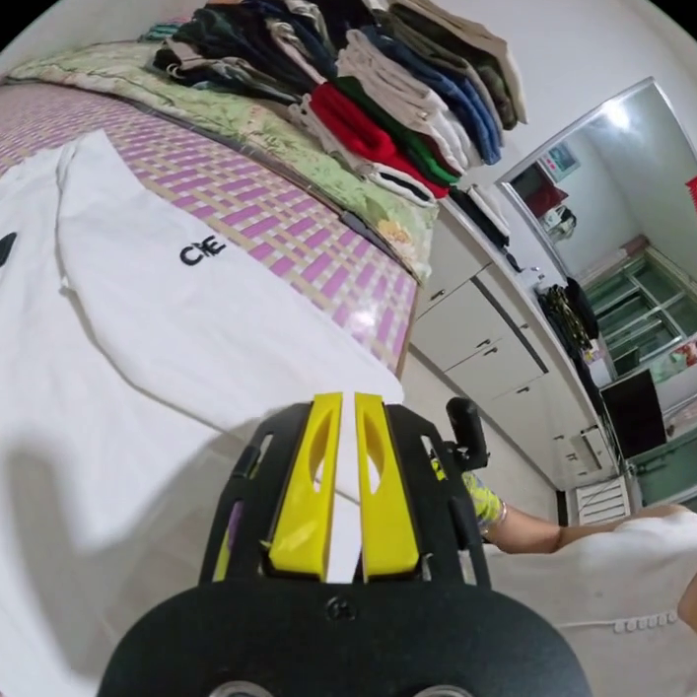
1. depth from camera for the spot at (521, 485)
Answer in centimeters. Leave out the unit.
164.5
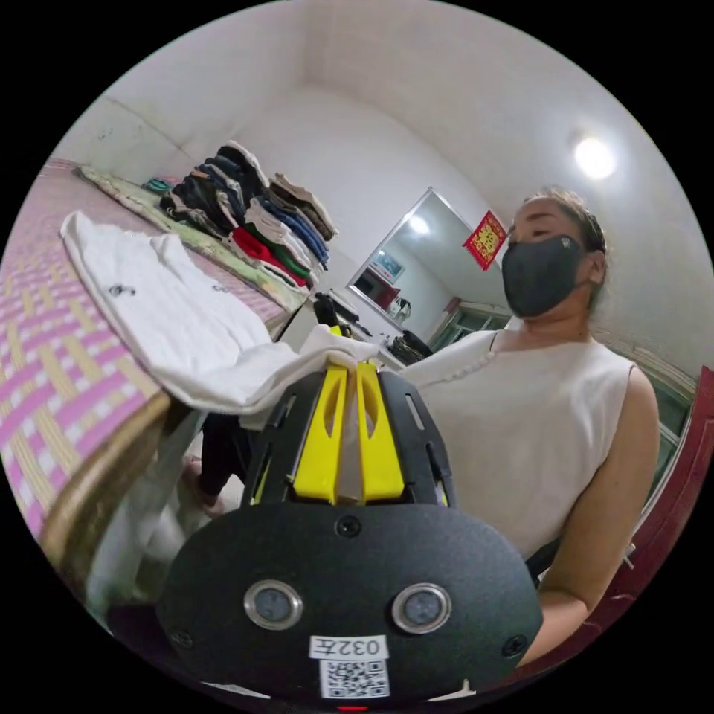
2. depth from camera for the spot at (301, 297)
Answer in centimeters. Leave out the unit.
104.5
